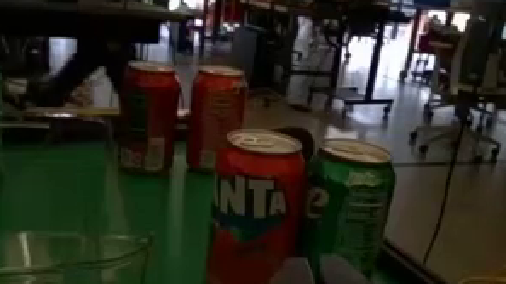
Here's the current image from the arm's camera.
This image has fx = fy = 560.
**Question:** What's the red soda can at 218,90's width?
**Answer:** About 5.8 centimetres across.

**Question:** What is the true length of the red soda can at 218,90, not its size in pixels?
**Answer:** My estimate is 12.5 centimetres.

**Question:** Estimate the distance from the camera to the red soda can at 218,90.
**Answer:** It's about 63.7 centimetres away.

